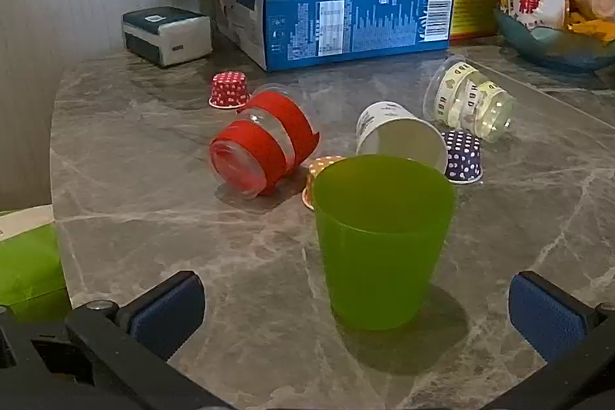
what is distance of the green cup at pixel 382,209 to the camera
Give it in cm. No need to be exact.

approx. 28 cm

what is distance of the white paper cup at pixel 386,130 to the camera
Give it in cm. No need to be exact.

approx. 36 cm

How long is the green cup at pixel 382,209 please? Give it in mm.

approx. 99 mm

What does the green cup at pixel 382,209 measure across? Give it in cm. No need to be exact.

approx. 6 cm

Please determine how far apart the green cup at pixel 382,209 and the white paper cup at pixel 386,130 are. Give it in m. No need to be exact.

approx. 0.10 m

